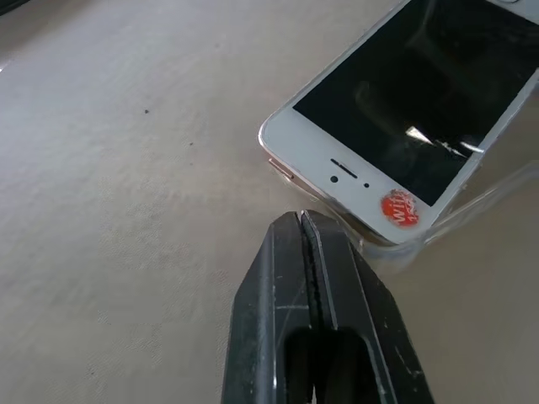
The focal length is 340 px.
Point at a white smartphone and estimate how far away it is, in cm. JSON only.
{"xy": [349, 151], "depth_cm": 10.6}
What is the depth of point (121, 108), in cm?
13.6
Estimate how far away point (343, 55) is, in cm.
12.3
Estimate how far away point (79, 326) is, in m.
0.10
